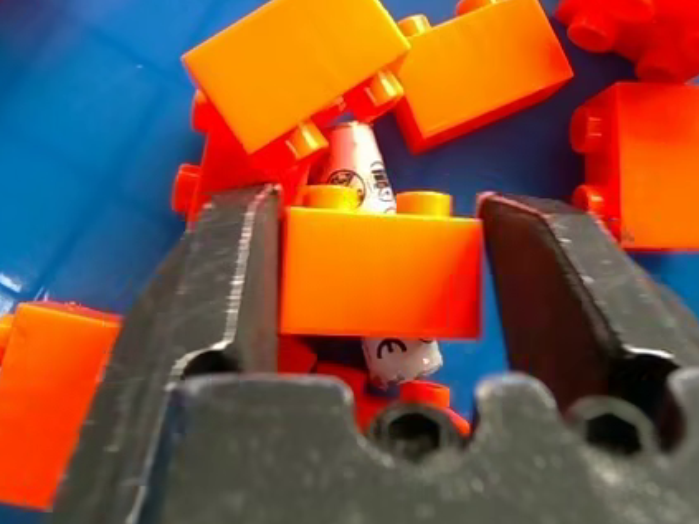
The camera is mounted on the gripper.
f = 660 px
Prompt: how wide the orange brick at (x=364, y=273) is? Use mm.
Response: 18

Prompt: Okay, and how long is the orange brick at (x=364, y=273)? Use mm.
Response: 29

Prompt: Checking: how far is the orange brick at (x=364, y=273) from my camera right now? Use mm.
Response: 97

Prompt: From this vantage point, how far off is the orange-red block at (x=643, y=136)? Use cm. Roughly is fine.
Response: 12

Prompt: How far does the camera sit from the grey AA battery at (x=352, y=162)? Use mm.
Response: 120

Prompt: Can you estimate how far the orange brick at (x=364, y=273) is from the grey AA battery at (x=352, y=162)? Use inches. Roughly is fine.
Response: 1

